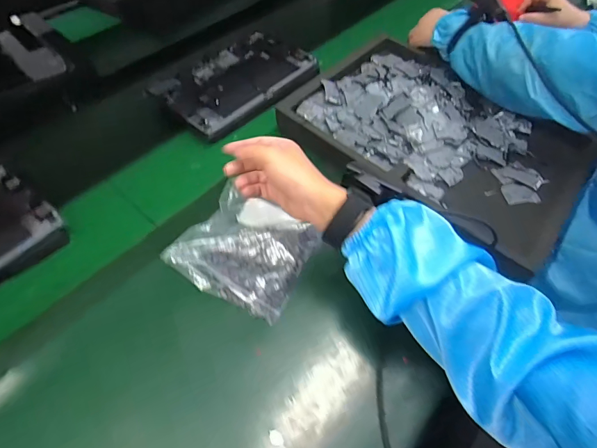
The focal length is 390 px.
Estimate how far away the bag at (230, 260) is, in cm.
48.1
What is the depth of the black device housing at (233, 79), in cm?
67.5
